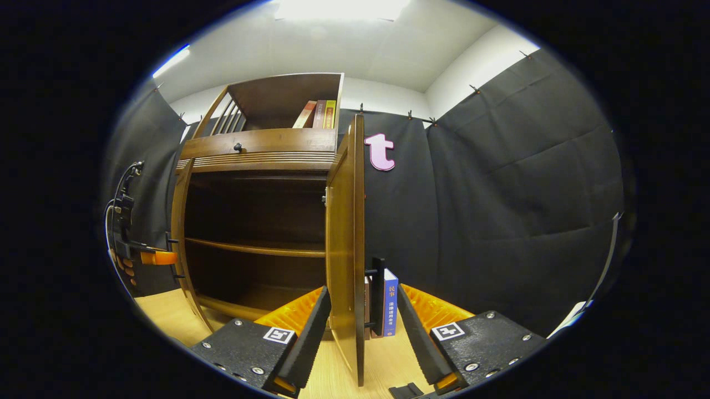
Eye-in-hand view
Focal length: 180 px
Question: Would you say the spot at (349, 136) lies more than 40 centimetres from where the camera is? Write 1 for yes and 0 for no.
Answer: 0

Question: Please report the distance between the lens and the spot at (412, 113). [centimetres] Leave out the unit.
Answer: 133.2

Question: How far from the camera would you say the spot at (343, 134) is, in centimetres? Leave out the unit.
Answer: 108.6

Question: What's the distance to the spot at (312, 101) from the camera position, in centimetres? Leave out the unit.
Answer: 68.5

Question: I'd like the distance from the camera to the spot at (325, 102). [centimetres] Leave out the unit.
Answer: 68.9

